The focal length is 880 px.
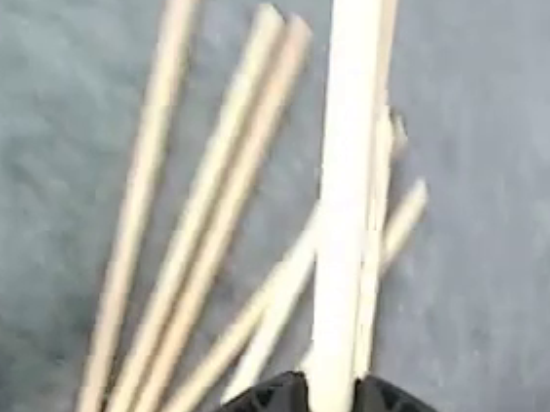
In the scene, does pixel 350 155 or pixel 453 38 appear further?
pixel 453 38

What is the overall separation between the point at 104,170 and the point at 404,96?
0.112m

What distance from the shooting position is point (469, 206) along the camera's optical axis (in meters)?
0.322

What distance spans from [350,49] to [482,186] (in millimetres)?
220

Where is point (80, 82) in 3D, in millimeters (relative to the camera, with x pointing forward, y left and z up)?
(316, 65, 41)

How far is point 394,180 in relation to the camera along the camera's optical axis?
1.052ft

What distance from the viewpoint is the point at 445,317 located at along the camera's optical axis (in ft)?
1.008

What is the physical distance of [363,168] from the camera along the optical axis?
4.68 inches

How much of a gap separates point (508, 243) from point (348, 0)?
8.74 inches

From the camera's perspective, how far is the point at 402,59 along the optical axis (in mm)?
337

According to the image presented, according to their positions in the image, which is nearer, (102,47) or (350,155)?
(350,155)

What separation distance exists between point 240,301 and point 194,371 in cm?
2.8

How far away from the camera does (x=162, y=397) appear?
0.940 ft

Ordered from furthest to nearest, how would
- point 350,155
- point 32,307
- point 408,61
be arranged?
1. point 408,61
2. point 32,307
3. point 350,155

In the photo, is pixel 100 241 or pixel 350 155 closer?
pixel 350 155

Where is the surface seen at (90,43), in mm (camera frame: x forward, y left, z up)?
(321, 63, 56)

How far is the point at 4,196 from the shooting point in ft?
0.985

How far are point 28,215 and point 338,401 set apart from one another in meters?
0.197

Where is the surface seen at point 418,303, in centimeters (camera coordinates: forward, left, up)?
(30.7, -5.0, -3.4)

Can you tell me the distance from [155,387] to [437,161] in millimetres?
130

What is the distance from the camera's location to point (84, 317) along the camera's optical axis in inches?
11.47

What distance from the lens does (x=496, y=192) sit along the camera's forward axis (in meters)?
0.325

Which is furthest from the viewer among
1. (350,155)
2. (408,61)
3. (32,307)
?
(408,61)
